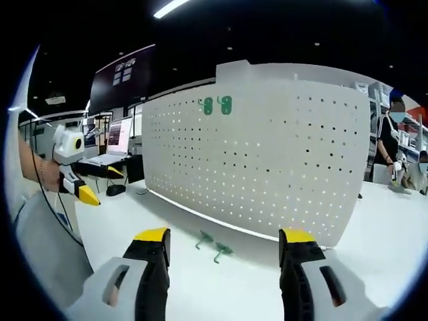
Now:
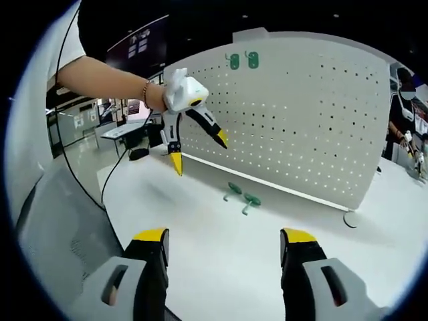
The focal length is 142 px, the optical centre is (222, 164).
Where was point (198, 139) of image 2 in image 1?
[172, 182]
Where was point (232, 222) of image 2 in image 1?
[204, 269]
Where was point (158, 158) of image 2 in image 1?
[134, 197]
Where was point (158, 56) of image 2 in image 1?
[139, 88]
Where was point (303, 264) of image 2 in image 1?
on the gripper
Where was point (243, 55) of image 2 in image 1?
[216, 100]
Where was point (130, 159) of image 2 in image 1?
[107, 194]
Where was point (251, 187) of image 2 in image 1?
[222, 234]
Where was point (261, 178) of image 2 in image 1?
[235, 223]
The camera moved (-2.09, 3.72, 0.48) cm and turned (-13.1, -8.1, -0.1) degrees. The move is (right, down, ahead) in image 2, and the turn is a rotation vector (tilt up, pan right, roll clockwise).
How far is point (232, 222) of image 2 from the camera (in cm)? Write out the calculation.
Same point in image 1: (204, 269)
Lens distortion: too large to triangulate
Depth ≈ 25.9 cm
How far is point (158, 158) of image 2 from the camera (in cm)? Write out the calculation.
Same point in image 1: (134, 197)
Lens distortion: too large to triangulate
Depth ≈ 53.8 cm
